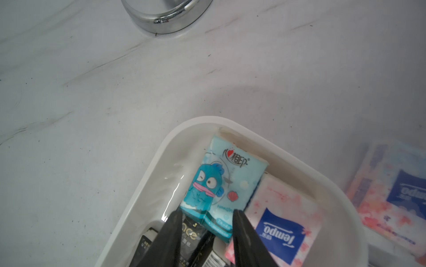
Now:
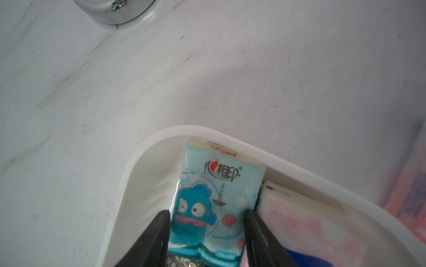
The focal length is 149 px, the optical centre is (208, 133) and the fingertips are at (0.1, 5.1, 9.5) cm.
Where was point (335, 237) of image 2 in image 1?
[308, 209]
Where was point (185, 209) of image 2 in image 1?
[202, 179]
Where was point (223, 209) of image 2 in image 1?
[230, 186]
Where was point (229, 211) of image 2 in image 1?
[234, 189]
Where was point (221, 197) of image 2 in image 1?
[230, 177]
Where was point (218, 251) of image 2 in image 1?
[219, 218]
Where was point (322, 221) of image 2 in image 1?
[302, 198]
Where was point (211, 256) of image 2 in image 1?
[212, 222]
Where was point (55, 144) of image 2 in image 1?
[74, 120]
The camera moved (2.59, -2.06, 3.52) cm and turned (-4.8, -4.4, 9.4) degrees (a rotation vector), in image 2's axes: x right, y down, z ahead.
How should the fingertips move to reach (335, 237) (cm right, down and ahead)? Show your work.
Match in image 1: (308, 209)
Lens distortion: small
With the camera's turn undone = (308, 209) rotated by (4.8, 4.4, -9.4) degrees = (332, 179)
Parallax in y = 179 - 237 = -58 px
Pixels from centre = 179 - 133 = 46 px
Depth = (focal length · move down - pixels from centre · move ahead) / parallax = (149 · (-2.06) - 46 · 3.52) / (-58) = (-306.94 - 161.92) / (-58) = -468.86 / (-58) = 8.1 cm
Right of the camera ≈ 6.9 cm
Down from the camera ≈ 5.3 cm
From the fingertips = (right, down, depth) - fingertips = (6.9, 5.3, 8.1) - (0.1, 5.1, 9.5) = (6.8, 0.2, -1.4) cm
Between the fingers? no
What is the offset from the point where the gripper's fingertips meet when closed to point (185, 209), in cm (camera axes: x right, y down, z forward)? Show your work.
Match in image 1: (202, 179)
Lens distortion: small
With the camera's turn undone = (202, 179) rotated by (4.8, 4.4, -9.4) degrees = (220, 165)
Parallax in y = 165 - 209 = -44 px
Pixels from centre = 165 - 133 = 32 px
Depth = (focal length · move down - pixels from centre · move ahead) / parallax = (149 · (-2.06) - 32 · 3.52) / (-44) = (-306.94 - 112.64) / (-44) = -419.58 / (-44) = 9.5 cm
Right of the camera ≈ -1.5 cm
Down from the camera ≈ 4.5 cm
From the fingertips = (right, down, depth) - fingertips = (-1.5, 4.5, 9.5) - (0.1, 5.1, 9.5) = (-1.6, -0.6, 0.0) cm
Between the fingers? yes
